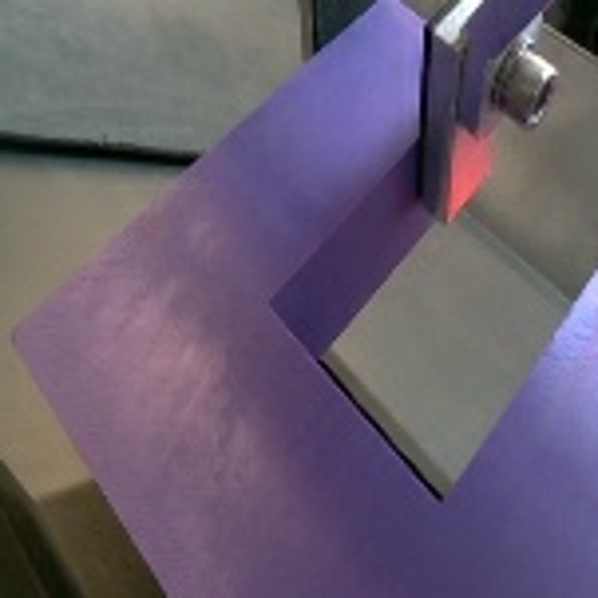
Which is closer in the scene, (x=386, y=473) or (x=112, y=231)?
(x=386, y=473)

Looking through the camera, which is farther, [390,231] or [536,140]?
[536,140]

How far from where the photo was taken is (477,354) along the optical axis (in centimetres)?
34.8

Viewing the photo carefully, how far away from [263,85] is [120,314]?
0.258m

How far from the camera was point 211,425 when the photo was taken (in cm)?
15.1

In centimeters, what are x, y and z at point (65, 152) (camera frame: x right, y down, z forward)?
(-10.7, -5.1, 29.5)

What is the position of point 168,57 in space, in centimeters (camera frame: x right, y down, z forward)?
(-7.1, -9.9, 34.0)

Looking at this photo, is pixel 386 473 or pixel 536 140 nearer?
pixel 386 473

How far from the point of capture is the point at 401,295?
0.356 meters

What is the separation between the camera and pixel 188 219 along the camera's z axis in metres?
0.179

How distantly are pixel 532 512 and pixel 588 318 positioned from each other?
0.043 m

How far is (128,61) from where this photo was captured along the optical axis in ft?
1.046

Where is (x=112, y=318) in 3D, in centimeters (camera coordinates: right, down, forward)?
(-4.8, 0.4, 16.6)

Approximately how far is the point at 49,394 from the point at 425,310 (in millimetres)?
241

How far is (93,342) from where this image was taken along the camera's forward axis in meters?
0.163

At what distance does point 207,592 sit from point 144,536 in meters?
0.017

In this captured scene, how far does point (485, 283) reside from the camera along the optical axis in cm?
44.5

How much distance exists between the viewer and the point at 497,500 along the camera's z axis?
0.448 ft

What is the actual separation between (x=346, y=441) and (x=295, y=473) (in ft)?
0.043

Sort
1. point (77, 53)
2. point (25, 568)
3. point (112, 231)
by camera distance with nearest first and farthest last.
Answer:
point (25, 568) → point (112, 231) → point (77, 53)

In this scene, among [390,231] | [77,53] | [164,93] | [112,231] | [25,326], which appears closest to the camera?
[25,326]

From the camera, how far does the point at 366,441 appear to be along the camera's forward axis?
0.480 ft
